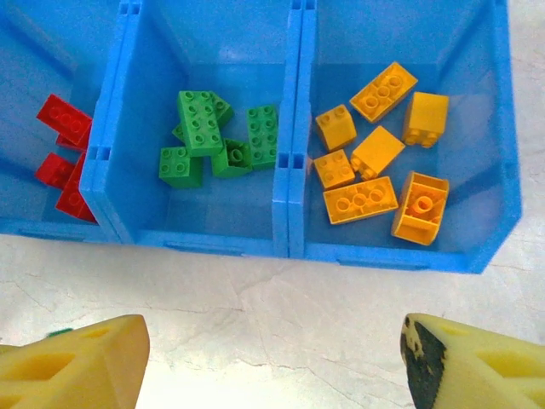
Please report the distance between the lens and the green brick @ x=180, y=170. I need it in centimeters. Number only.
32.3
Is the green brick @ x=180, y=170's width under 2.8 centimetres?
no
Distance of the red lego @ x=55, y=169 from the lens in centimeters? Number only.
35.6
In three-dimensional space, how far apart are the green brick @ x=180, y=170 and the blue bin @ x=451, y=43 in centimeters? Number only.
28.7
